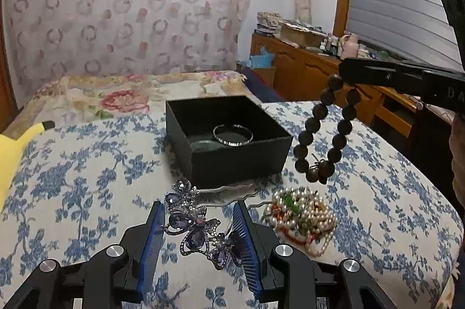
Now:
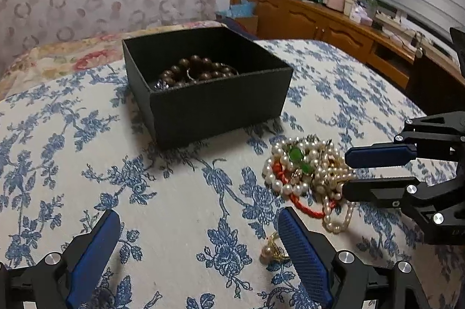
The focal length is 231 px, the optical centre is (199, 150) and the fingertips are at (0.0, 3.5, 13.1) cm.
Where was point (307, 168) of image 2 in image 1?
[296, 210]
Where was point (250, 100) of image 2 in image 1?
[260, 160]
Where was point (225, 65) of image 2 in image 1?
[243, 127]
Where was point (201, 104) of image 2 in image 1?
[226, 162]
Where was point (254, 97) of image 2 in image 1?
[263, 158]
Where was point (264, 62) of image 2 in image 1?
[273, 128]
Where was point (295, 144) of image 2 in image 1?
[289, 193]
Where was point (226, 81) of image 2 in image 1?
[245, 146]
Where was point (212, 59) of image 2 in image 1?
[233, 122]
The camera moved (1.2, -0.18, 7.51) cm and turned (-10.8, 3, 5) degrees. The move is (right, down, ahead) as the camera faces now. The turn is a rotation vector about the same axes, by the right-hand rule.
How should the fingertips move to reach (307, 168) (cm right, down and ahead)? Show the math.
Same point in image 1: (296, 210)
Lens distortion: too large to triangulate
Depth ≈ 16.0 cm
Right of the camera ≈ 8.1 cm
Down from the camera ≈ 1.4 cm
From the fingertips = (right, down, depth) − fingertips = (8.1, 1.4, 16.0) − (0.0, 3.5, 13.1) = (8.1, -2.1, 2.9) cm
Would the fingertips close on that exact spot? no
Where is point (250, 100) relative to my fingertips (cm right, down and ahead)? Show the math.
Same point in image 1: (260, 160)
Lens distortion: too large to triangulate
Depth ≈ 18.5 cm
Right of the camera ≈ 4.2 cm
Down from the camera ≈ -4.1 cm
From the fingertips = (right, down, depth) − fingertips = (4.2, -4.1, 18.5) − (0.0, 3.5, 13.1) = (4.2, -7.6, 5.4) cm
Would the fingertips close on that exact spot? no
